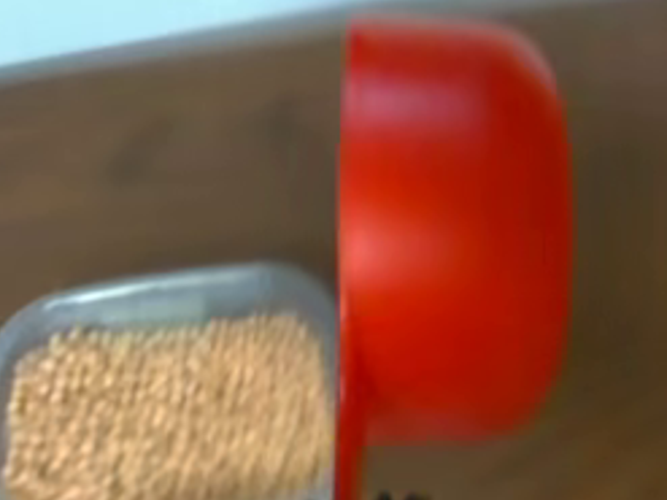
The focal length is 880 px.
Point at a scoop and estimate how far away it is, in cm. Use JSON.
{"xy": [457, 187], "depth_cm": 9.9}
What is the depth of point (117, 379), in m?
0.39
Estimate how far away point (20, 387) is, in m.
0.38
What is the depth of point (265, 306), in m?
0.40
